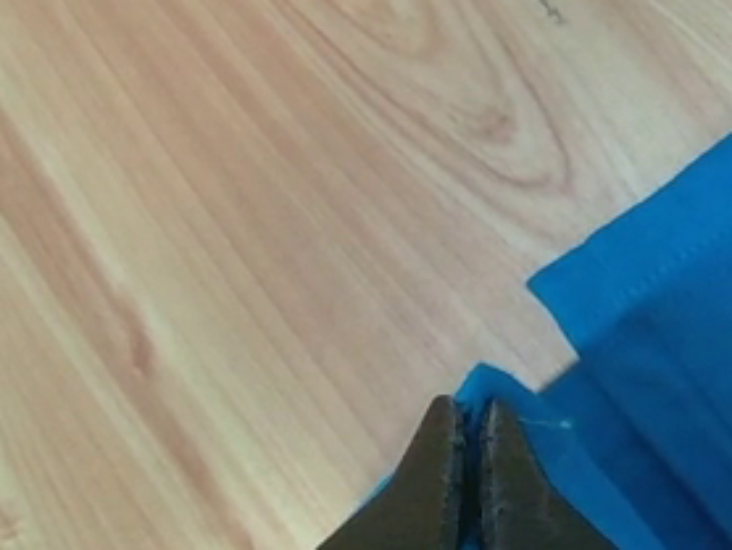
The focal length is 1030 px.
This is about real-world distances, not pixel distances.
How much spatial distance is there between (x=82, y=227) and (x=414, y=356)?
0.331 ft

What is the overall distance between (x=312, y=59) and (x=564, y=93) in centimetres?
6.1

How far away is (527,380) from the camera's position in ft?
0.703

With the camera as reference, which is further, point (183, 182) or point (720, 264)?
point (183, 182)

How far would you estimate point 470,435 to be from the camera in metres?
0.130

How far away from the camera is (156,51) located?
25.6 centimetres

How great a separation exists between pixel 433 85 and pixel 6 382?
6.16 inches

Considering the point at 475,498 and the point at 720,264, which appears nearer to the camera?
the point at 475,498

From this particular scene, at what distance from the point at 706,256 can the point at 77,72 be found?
166mm

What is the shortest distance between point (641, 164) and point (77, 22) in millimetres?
150

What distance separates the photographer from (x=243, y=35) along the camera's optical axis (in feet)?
0.793

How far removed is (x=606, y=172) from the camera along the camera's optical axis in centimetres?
20.0

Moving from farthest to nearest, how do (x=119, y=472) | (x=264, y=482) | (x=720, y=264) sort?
1. (x=119, y=472)
2. (x=264, y=482)
3. (x=720, y=264)

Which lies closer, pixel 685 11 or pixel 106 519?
pixel 685 11

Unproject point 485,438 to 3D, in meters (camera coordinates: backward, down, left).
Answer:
(-0.128, 0.020, -0.015)

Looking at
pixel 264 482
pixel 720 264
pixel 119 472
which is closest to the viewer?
pixel 720 264

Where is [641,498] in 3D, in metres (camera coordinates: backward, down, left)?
(-0.201, 0.045, -0.055)

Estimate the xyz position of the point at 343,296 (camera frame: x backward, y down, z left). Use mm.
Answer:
(-236, 5, 5)

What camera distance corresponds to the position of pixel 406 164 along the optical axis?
223mm

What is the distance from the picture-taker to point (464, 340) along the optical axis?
221mm

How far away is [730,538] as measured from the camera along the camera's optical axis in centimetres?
19.2

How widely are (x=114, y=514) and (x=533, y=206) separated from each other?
14.8 cm

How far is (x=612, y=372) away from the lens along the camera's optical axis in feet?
0.658
